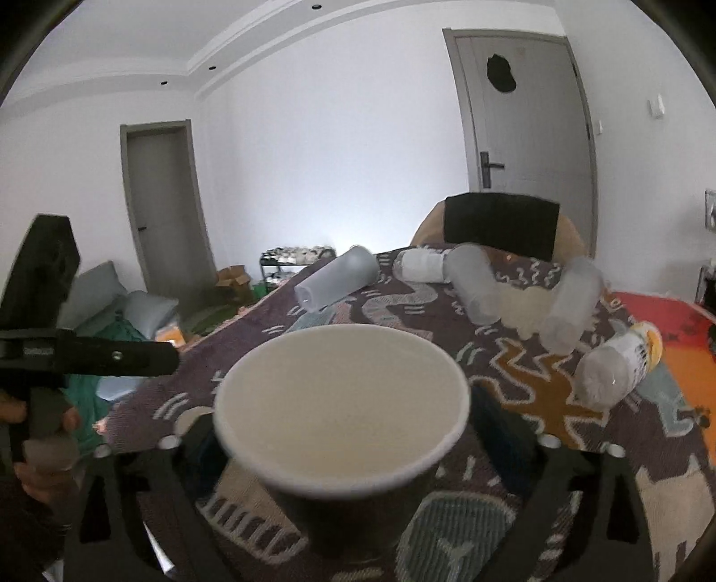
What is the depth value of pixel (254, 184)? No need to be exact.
2.14 meters or so.
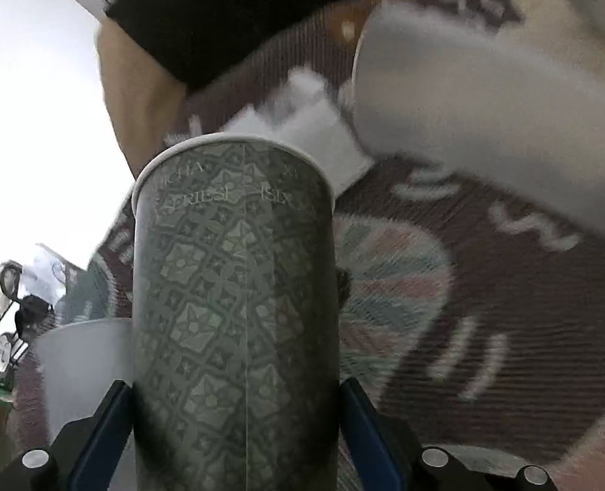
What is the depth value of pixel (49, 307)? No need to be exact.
1.31 meters or so.
